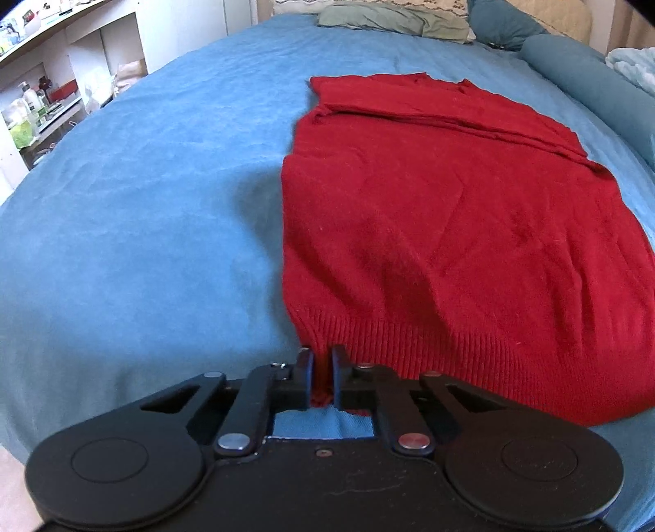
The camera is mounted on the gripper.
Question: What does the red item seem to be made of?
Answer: It seems to be made of a knitted fabric, such as wool or a similar yarn.

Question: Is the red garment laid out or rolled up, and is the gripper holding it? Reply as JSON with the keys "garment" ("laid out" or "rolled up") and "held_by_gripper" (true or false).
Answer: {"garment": "laid out", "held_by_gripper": true}

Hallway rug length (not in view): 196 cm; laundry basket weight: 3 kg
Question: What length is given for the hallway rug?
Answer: 196 cm

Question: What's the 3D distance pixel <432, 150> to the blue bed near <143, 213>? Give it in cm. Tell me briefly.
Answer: The 3D distance between pixel <432, 150> and the blue bed near <143, 213> comes to 26.7 cm.

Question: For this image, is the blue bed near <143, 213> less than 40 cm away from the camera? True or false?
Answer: True

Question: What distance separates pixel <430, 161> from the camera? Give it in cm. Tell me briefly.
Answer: Seen from the camera, pixel <430, 161> lies at a depth of 25.1 cm.

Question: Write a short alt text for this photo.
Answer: A black robot gripper holds the edge of a red knitted garment lying on a blue bed.

